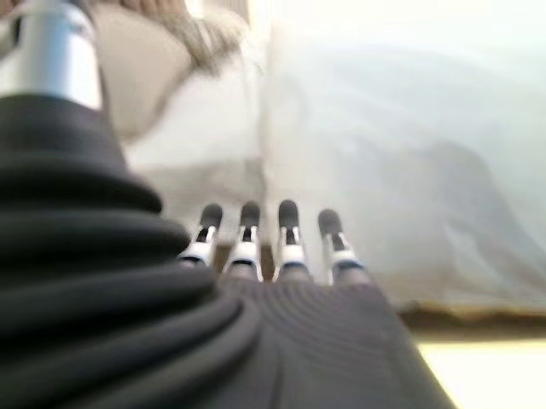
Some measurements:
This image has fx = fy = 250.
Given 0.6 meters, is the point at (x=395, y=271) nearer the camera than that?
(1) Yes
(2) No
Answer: 1
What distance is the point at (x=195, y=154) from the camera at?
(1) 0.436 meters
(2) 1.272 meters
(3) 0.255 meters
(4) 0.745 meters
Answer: 1
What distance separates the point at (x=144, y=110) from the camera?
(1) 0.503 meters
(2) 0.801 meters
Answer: 1
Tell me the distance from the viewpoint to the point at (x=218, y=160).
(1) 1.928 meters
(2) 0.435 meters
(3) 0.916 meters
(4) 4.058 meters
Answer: 2
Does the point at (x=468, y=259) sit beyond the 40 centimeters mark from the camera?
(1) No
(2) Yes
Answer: 1
